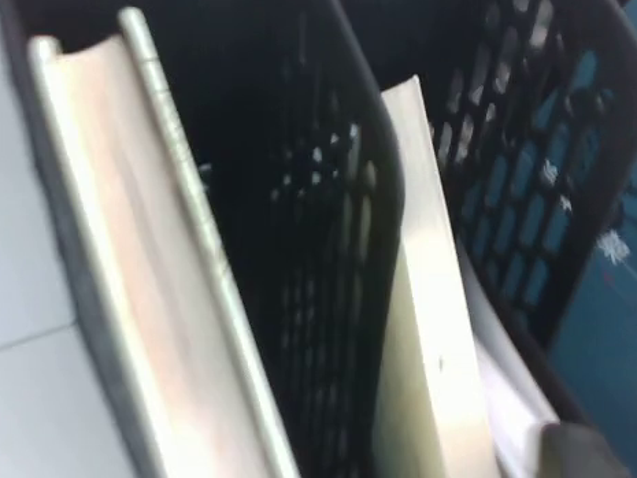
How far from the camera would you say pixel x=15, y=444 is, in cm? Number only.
44.7
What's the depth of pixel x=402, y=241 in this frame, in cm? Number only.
24.5
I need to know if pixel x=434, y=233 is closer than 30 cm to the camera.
Yep.
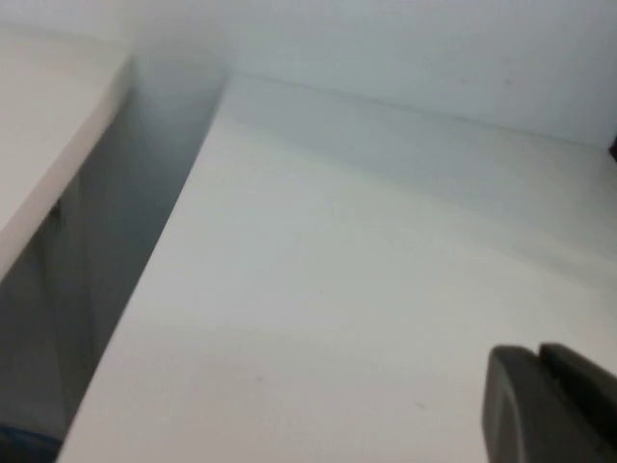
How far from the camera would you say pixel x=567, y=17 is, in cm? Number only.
52.9
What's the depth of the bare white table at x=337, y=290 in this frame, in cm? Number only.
36.0
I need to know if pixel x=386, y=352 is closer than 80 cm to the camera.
Yep.
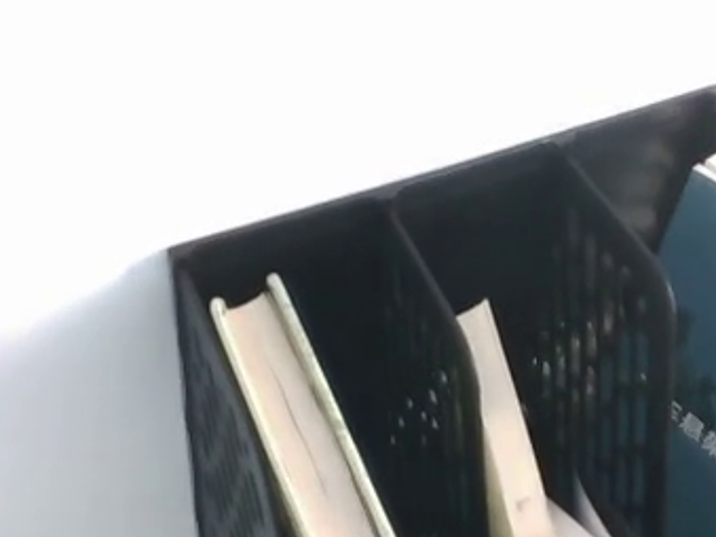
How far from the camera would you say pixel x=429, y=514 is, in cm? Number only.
52.8
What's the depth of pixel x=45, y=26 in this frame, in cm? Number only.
41.6
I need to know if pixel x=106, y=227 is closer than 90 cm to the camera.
Yep.
